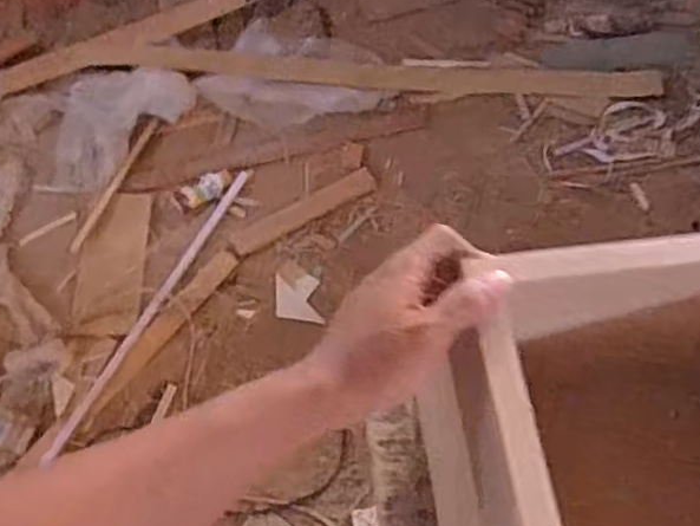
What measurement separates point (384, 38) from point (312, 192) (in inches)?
18.59

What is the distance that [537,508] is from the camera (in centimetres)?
37.5

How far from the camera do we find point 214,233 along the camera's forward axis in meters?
1.625

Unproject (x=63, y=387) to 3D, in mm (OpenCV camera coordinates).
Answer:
(-580, 251, 1440)

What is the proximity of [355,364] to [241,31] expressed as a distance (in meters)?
1.706

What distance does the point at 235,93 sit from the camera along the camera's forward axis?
182.3 cm

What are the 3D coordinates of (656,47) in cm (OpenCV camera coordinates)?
(81.6, -57.5, 201.7)

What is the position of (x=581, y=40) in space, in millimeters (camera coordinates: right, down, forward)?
(622, -601, 2025)

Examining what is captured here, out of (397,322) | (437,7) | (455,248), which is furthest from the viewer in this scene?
(437,7)

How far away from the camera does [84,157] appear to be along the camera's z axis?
67.30 inches

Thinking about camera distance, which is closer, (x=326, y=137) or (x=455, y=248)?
(x=455, y=248)

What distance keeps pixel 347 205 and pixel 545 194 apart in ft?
1.508

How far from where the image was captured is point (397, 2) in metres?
2.194

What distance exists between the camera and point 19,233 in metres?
1.605

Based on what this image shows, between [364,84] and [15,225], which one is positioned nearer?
[15,225]

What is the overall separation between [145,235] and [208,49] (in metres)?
0.574

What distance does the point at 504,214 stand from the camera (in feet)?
5.580

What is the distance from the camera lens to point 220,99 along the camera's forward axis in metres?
1.811

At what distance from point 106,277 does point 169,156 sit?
33.7cm

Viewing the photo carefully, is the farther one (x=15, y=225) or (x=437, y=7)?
(x=437, y=7)

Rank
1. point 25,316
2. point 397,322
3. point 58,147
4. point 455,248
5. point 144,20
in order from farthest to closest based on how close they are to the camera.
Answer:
point 144,20, point 58,147, point 25,316, point 455,248, point 397,322

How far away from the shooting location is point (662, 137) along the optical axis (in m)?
1.878

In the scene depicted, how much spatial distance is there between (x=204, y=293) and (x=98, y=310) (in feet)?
0.757
